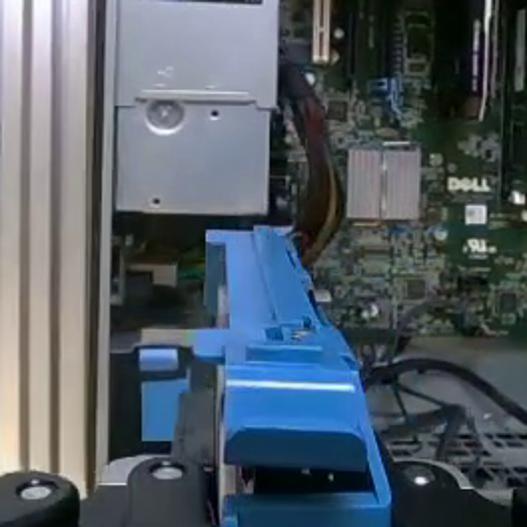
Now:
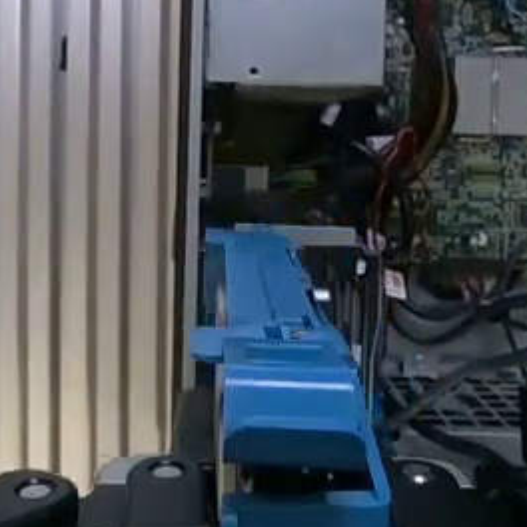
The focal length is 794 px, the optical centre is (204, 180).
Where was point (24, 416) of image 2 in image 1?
out of view
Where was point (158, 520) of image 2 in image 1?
on the gripper
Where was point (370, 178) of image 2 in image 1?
hidden
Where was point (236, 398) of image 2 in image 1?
on the gripper
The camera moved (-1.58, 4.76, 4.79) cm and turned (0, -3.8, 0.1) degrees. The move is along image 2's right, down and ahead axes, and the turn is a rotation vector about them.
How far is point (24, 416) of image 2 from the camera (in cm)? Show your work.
Same point in image 1: out of view, so can't triangulate
Estimated depth ≈ 46.4 cm
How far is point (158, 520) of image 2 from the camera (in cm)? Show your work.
Same point in image 1: it moves with the camera, so can't triangulate
Estimated depth ≈ 9.7 cm
